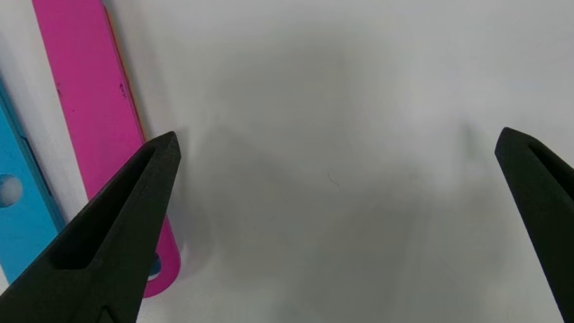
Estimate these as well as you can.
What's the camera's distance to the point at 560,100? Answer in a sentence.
Its depth is about 15.6 cm.
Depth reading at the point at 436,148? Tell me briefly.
Approximately 14.8 cm.
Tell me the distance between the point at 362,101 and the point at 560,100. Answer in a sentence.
It comes to 8.0 cm.
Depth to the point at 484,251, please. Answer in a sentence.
It's roughly 14.3 cm from the lens.
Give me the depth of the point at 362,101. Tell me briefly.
14.9 cm from the camera.
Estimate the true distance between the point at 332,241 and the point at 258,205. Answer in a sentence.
It comes to 2.8 cm.
